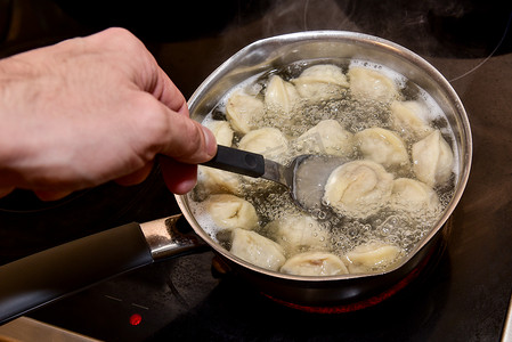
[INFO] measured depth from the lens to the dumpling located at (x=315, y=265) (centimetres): 43.8
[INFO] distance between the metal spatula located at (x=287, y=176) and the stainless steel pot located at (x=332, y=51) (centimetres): 10.8
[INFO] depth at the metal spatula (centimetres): 47.0
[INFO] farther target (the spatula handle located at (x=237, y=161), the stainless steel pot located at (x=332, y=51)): stainless steel pot
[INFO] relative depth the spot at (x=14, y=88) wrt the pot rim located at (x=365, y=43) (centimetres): -14.4
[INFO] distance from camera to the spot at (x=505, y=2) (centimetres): 60.7
